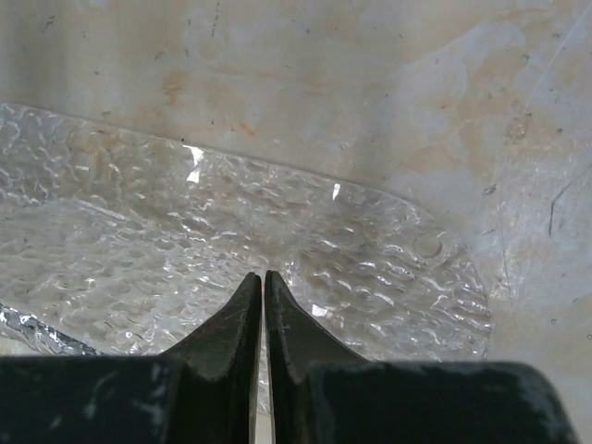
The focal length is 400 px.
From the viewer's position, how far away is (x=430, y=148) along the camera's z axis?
0.149 meters

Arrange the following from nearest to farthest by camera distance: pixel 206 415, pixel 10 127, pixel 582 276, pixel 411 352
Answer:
pixel 206 415 → pixel 582 276 → pixel 411 352 → pixel 10 127

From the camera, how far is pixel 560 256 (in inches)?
5.72

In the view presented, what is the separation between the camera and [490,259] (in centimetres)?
15.2

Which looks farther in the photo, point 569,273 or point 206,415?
point 569,273

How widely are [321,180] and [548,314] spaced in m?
0.097

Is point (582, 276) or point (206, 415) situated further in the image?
point (582, 276)

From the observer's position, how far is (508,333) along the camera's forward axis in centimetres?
15.5

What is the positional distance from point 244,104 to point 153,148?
0.159 ft

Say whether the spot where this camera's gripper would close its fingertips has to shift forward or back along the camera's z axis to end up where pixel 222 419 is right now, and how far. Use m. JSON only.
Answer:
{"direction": "back", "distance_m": 0.098}

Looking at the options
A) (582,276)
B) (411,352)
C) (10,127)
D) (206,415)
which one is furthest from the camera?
(10,127)

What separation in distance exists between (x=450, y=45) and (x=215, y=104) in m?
0.092

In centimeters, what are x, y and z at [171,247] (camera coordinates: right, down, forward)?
(-5.6, 1.1, 17.6)

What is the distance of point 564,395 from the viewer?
0.155 meters

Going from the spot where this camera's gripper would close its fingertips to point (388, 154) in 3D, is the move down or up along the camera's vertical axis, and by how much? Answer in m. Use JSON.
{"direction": "up", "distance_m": 0.047}

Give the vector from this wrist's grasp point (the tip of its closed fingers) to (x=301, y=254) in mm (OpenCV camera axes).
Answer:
(14, -8, 21)

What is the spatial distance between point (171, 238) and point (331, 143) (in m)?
0.084

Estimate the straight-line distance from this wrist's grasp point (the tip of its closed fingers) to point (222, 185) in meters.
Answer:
0.049

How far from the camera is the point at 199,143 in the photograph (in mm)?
173

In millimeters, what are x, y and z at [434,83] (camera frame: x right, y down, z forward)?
(49, -49, 144)

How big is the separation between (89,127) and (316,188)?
0.114 m

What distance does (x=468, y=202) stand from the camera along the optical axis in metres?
0.149

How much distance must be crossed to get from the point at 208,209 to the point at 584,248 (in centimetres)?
14.4

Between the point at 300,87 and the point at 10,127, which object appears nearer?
the point at 300,87

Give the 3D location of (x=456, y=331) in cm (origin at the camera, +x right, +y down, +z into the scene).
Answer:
(6.3, 4.3, 15.9)

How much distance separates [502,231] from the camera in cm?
14.8

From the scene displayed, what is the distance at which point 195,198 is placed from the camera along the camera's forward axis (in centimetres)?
17.7
